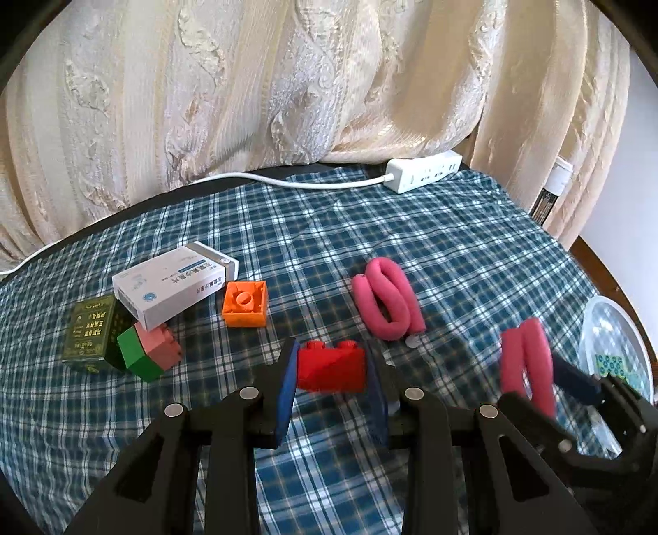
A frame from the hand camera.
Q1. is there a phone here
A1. No.

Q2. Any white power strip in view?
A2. Yes.

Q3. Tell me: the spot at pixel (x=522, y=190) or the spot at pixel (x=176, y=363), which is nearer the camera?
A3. The spot at pixel (x=176, y=363).

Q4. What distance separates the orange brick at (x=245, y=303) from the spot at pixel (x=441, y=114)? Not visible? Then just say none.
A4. Approximately 34 cm.

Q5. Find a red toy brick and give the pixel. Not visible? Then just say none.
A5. (x=331, y=366)

